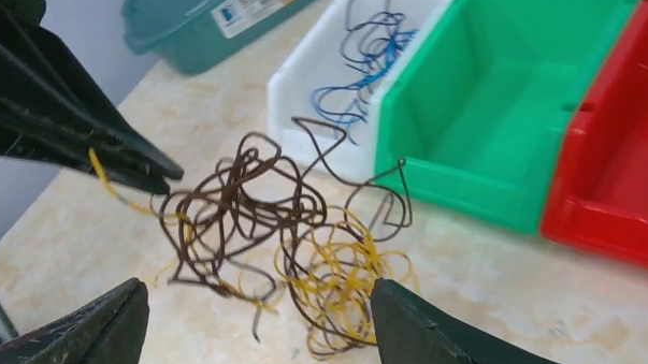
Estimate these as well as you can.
Question: Quick check: is the red plastic bin located at column 639, row 190 to the left of the end effector? (Y/N)
Answer: N

Question: in the picture, is the red plastic bin located at column 639, row 190 down or up relative to the shallow white plastic bin located at column 313, row 69?
Answer: Down

Question: Which way in the frame, right or left, does the green plastic bin located at column 484, row 96 need to be nudged to align with the gripper?
Answer: Left

Question: To be at the red plastic bin located at column 639, row 190, must the shallow white plastic bin located at column 313, row 69 go farther from the camera or closer to it?
Answer: Closer

Question: Looking from the red plastic bin located at column 639, row 190 in the image, is the green plastic bin located at column 484, row 96 up or down?
Answer: Up

Question: I'm trying to figure out the layout here. Is the red plastic bin located at column 639, row 190 on the left or the right of the shallow white plastic bin located at column 313, row 69 in the photo?
Answer: Right

